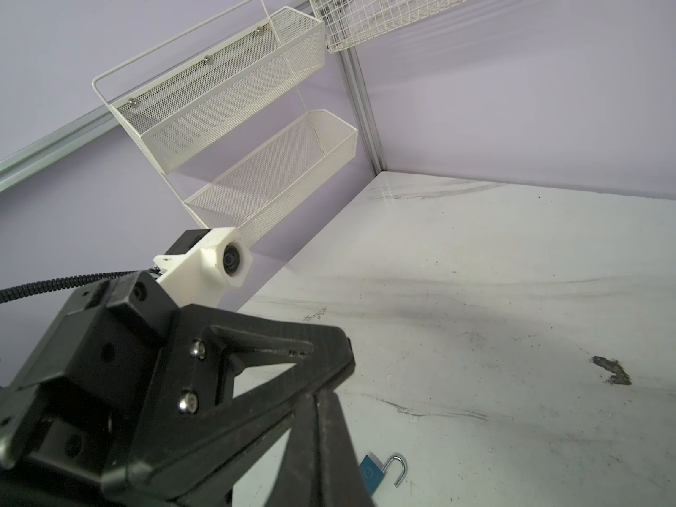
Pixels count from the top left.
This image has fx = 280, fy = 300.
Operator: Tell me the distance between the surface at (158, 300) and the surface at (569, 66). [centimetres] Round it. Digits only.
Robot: 58
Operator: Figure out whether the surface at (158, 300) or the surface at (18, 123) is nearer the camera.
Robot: surface at (158, 300)
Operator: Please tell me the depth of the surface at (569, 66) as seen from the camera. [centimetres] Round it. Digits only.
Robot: 43
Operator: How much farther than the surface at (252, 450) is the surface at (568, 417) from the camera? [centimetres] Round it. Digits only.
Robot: 20
